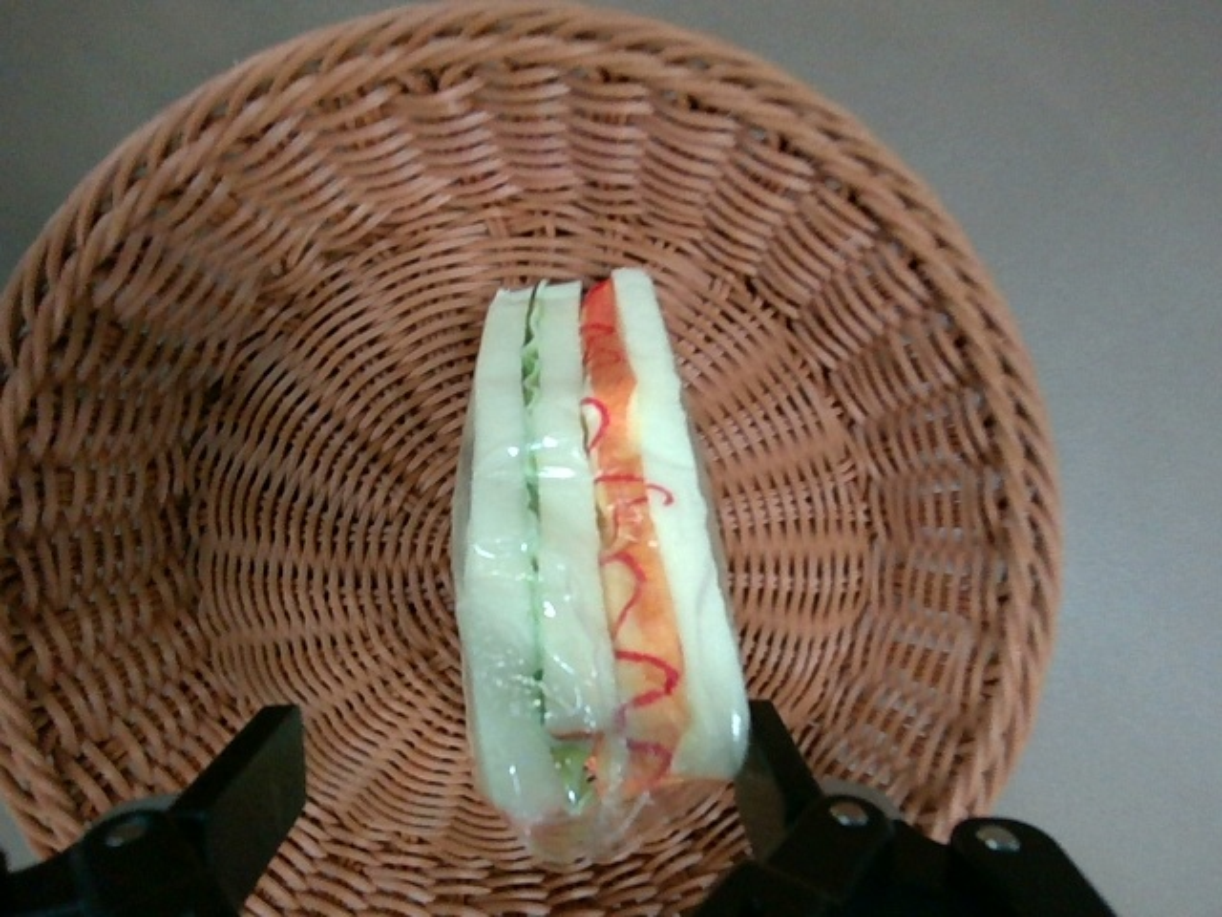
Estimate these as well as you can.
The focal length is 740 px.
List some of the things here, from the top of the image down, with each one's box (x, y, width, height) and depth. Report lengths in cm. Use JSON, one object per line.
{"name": "brown wicker basket", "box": [0, 2, 1060, 913], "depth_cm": 22.3}
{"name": "wrapped sandwich", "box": [453, 269, 295, 589], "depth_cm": 14.1}

